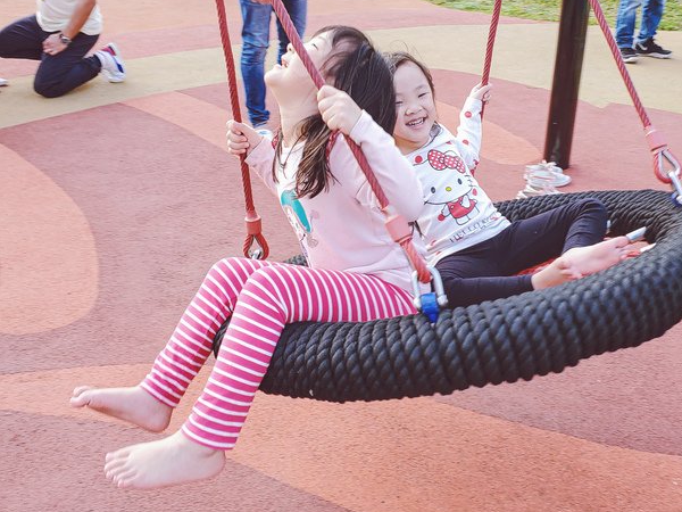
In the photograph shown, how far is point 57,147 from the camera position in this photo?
14.5 feet

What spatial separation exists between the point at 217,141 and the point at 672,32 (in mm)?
4632

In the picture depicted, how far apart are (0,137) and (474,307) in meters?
3.81

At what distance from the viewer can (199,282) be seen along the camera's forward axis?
300 cm

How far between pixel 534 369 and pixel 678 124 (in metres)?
3.64

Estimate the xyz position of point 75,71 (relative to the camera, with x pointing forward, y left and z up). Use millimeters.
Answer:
(5173, 1788, 1248)

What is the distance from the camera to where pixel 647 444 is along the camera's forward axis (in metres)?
2.12

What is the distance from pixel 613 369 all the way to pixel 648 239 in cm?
53

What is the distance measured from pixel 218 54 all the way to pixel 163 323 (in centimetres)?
398

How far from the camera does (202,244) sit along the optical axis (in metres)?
3.31

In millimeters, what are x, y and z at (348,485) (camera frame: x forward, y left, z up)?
(2031, -21, -605)

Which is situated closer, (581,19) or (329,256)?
(329,256)

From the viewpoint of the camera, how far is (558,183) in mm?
3742

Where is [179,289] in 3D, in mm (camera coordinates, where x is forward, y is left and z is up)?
(2971, 624, -128)

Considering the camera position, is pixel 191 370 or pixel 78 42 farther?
pixel 78 42

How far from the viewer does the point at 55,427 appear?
2.27 m

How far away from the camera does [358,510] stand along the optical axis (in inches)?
76.6

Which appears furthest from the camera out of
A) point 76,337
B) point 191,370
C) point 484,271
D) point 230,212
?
point 230,212

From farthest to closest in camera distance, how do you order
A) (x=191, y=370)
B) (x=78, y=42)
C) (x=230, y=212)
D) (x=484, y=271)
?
1. (x=78, y=42)
2. (x=230, y=212)
3. (x=484, y=271)
4. (x=191, y=370)

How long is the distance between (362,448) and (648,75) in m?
4.45

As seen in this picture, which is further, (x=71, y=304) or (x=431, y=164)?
(x=71, y=304)

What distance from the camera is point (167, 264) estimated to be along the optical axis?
3154 millimetres

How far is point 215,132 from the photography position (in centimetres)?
458
